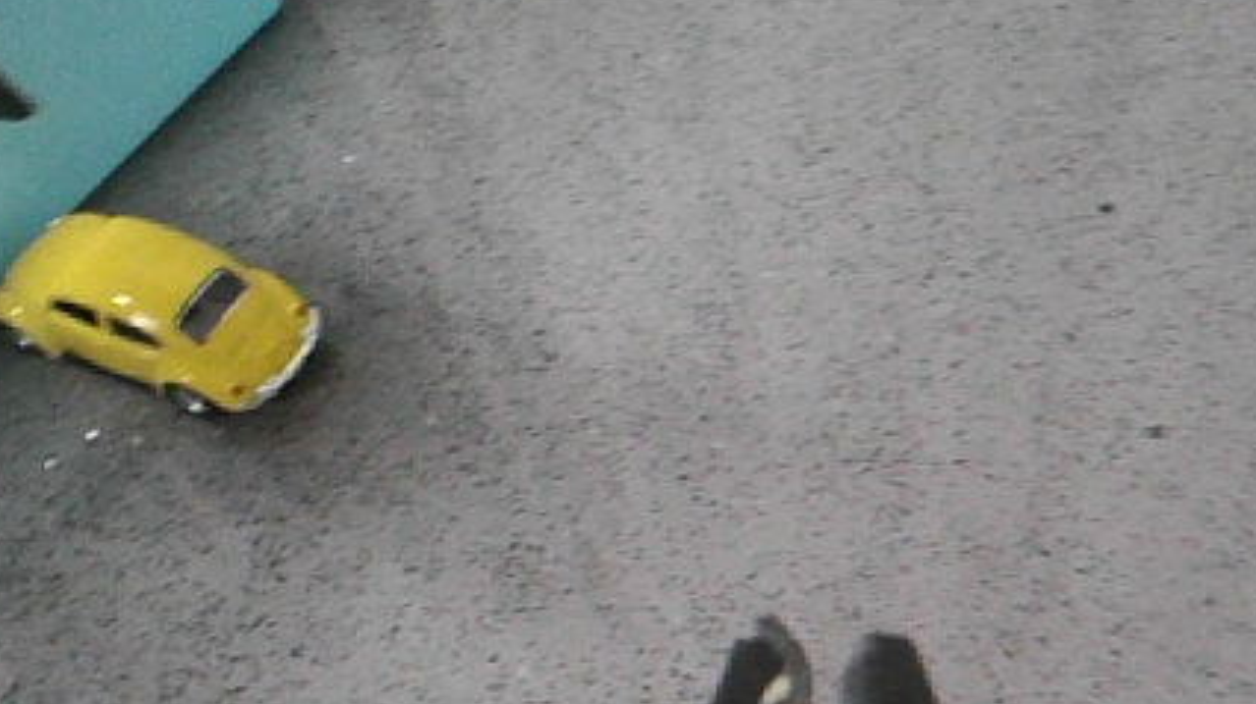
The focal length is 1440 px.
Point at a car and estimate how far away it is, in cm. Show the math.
Pixel: (140, 298)
Endpoints: (19, 258), (298, 364)
Span in pixels = √((298 - 19)² + (364 - 258)²) = 298 px
Actual span ≈ 9.9 cm
Distance from the camera = focal length × actual span / span in pixels = 1440 × 9.9 / 298 = 47.8 cm
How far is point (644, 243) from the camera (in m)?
0.491
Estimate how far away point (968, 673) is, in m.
0.388
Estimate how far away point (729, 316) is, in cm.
46.9
